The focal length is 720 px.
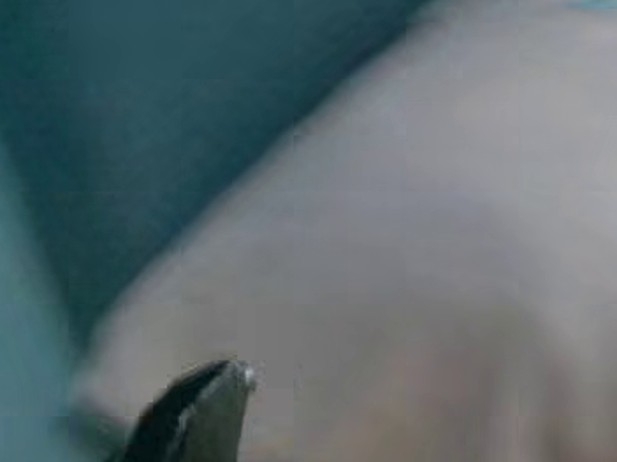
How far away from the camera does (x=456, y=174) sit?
0.251 metres

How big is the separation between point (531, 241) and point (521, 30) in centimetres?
11.5

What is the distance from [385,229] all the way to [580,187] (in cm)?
7.4

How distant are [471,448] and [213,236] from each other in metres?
0.151

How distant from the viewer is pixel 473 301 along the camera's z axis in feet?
0.764

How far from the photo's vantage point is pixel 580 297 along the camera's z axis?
207 mm

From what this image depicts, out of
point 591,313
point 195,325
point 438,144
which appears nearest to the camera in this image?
point 591,313

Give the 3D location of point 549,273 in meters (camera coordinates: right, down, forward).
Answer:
(0.075, 0.013, 0.216)

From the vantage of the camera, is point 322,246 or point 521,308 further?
point 322,246

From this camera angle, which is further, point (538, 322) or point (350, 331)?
point (350, 331)

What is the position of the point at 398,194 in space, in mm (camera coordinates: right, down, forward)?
(33, -14, 263)

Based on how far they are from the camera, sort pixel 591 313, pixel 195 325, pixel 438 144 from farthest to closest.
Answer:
1. pixel 195 325
2. pixel 438 144
3. pixel 591 313

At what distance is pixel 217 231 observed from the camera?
0.329 meters

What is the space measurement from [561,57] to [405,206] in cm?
8.5

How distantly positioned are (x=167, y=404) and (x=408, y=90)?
228 mm

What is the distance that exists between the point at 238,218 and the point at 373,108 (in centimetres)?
7.7

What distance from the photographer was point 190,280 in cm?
32.8

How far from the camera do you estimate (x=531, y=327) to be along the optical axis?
218 millimetres

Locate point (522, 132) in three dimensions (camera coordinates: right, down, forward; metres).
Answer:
(0.074, -0.034, 0.243)

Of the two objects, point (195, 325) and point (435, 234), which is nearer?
point (435, 234)

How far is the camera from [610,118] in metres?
0.234

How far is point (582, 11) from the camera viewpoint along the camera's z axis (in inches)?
11.64

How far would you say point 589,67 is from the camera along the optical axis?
25.9 cm
